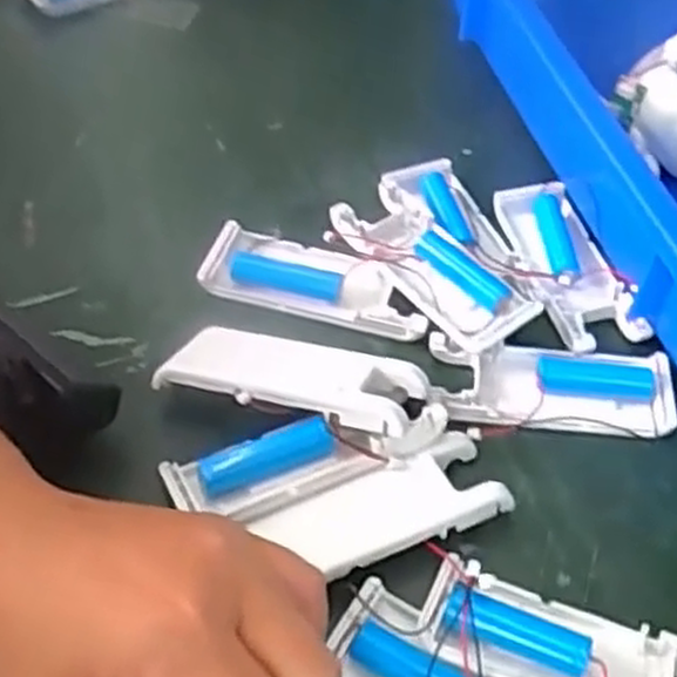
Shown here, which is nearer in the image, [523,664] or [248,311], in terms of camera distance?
[523,664]

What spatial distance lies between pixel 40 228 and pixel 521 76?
25.5 cm

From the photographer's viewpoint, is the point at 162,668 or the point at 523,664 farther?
the point at 523,664

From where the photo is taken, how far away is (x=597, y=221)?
0.451 m

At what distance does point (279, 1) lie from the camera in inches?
23.72

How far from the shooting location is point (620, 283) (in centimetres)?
41.7

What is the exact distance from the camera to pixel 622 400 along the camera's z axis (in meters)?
0.382

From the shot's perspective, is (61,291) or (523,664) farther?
(61,291)

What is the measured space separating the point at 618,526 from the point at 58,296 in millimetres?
264

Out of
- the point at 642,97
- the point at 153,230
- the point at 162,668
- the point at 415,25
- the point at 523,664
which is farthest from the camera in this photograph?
the point at 415,25

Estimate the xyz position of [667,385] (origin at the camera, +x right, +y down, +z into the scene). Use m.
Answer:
(0.143, 0.021, 0.383)

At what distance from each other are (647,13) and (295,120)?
273 millimetres

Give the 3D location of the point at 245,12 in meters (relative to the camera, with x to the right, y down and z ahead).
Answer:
(-0.060, -0.213, 0.595)

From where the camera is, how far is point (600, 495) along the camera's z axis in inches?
14.30

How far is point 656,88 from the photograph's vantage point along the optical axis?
0.423m

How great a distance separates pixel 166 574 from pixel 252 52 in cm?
38.8

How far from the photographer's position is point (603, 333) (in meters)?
0.416

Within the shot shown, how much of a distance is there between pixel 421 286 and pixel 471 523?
11.5 cm

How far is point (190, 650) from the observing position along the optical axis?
0.253m

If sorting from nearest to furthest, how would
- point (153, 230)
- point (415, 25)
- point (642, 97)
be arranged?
point (642, 97) → point (153, 230) → point (415, 25)

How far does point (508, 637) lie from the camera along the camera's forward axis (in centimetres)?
31.0

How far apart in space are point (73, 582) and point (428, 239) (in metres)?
0.222

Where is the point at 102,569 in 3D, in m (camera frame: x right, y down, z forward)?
(-0.063, 0.062, 0.263)
